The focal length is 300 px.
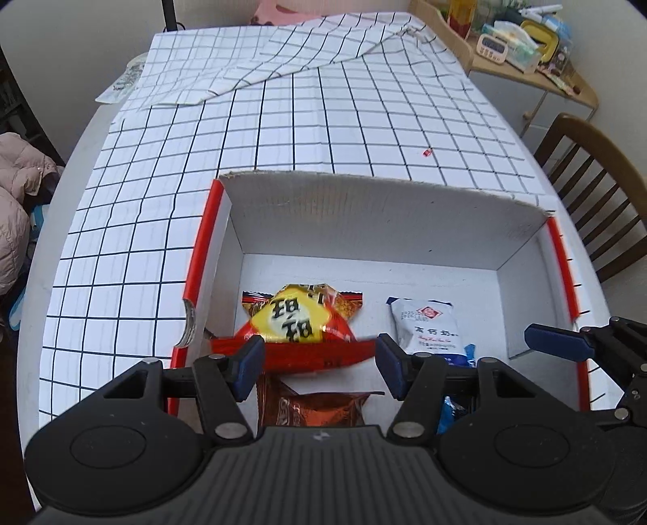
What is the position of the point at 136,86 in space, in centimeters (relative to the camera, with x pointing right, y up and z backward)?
(-37.8, 37.5, -45.4)

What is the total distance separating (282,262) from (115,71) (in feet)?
2.877

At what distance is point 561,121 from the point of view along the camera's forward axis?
52.1 centimetres

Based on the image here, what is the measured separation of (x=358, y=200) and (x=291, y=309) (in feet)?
0.314

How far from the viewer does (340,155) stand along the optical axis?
37.0cm

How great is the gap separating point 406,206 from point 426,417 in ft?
0.619

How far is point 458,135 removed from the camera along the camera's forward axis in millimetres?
409

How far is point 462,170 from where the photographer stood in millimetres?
373

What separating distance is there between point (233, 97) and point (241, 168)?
0.582ft

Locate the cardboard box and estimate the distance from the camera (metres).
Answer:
(380,218), 0.242 metres

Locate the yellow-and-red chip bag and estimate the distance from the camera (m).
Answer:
(301,323), 0.199 m

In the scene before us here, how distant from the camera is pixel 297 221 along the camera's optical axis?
0.250m

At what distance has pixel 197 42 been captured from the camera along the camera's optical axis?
0.482 meters

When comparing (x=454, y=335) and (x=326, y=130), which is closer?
(x=454, y=335)

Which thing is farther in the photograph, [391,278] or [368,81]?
[368,81]

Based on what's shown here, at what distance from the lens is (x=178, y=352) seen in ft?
0.493

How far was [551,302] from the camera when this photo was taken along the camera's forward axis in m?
0.201

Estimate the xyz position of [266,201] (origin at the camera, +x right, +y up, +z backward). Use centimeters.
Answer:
(-4.2, 5.2, -22.9)

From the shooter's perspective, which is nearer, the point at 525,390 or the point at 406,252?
the point at 525,390
